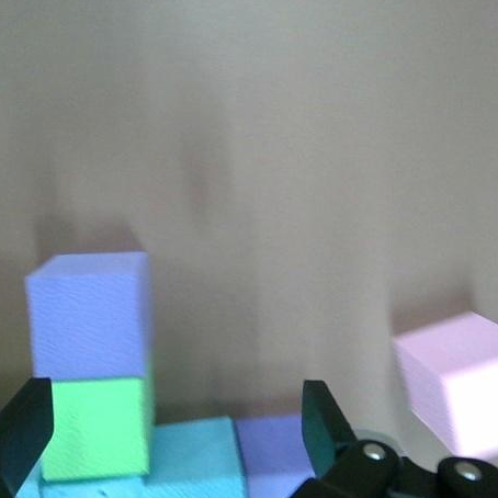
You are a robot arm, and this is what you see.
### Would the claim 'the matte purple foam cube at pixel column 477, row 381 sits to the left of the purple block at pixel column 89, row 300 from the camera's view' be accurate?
No

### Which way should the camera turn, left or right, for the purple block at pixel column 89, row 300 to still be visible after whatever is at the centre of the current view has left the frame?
Left

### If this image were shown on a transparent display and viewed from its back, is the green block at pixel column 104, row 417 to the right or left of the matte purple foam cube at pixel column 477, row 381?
Right

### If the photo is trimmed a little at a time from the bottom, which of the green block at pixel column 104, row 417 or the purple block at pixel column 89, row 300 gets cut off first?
The green block

